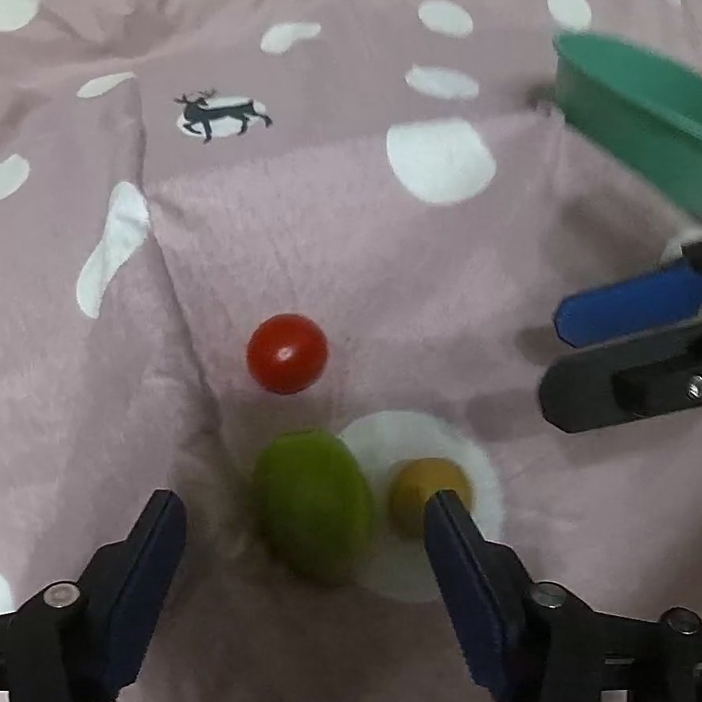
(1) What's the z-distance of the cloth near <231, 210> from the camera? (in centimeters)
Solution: ~22.6 cm
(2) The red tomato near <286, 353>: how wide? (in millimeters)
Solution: ~30 mm
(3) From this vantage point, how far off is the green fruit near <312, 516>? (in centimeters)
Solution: ~12.7 cm
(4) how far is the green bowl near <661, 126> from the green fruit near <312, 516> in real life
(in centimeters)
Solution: ~28.7 cm
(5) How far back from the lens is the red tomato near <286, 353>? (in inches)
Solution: ~6.7 in
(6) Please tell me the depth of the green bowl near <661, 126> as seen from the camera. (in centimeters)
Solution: ~20.5 cm
